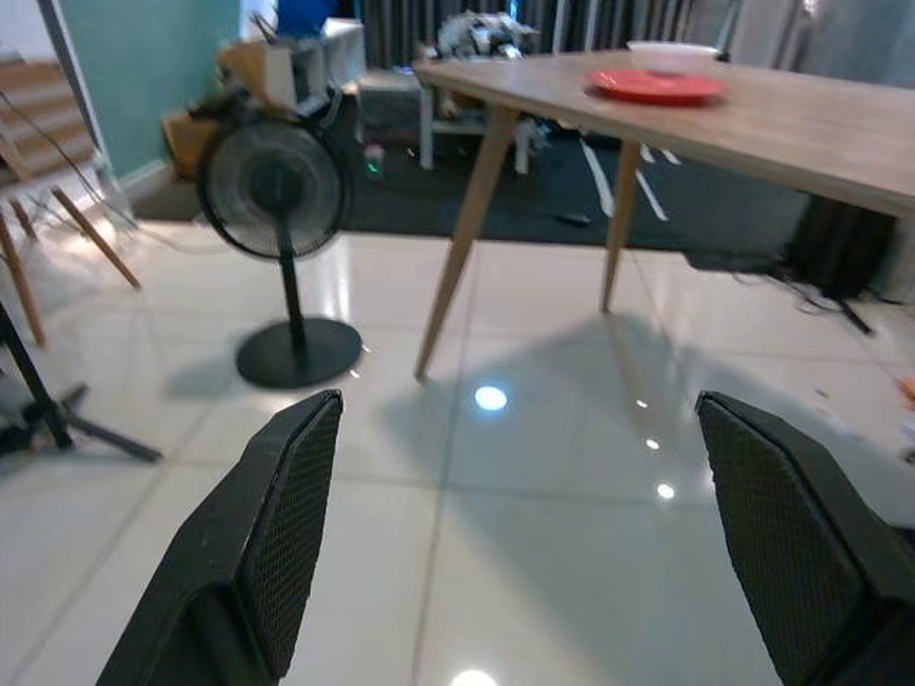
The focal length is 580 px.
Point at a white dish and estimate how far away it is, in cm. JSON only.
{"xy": [672, 55], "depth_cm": 87.4}
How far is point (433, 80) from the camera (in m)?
0.908
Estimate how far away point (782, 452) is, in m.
0.082
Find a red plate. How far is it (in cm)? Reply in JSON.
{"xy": [661, 86], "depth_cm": 79.7}
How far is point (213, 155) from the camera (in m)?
1.075
